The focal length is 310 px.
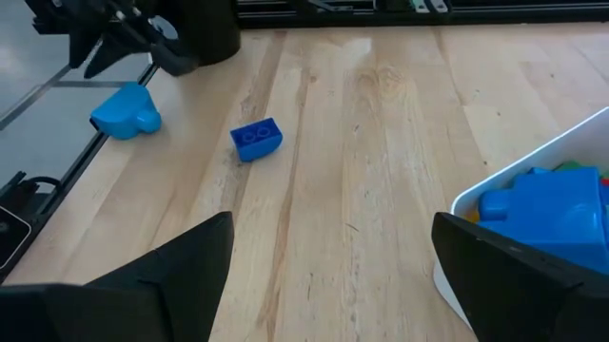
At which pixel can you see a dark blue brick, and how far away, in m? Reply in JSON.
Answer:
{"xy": [258, 139], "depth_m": 0.319}

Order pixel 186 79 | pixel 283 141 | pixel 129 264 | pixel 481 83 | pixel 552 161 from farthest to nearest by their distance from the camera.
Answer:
pixel 186 79 → pixel 481 83 → pixel 283 141 → pixel 552 161 → pixel 129 264

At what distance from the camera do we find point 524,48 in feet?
1.428

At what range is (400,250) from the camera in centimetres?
25.1

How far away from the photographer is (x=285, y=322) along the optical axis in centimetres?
22.1

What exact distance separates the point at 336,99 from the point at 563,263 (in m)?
0.336

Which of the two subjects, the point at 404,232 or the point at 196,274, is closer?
the point at 196,274

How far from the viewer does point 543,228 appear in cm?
15.8

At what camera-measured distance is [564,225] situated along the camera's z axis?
0.154m

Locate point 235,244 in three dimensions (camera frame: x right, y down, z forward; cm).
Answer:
(-6.1, 6.1, 26.3)

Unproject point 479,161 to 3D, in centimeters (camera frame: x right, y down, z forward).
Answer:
(17.2, -1.1, 30.6)

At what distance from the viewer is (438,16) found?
485mm

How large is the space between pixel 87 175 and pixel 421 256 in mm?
341

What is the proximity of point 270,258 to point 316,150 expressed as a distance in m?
0.128

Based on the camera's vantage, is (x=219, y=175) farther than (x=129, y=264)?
Yes

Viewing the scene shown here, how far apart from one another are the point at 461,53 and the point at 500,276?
448mm

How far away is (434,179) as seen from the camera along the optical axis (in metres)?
0.296

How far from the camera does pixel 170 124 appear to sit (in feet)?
1.220
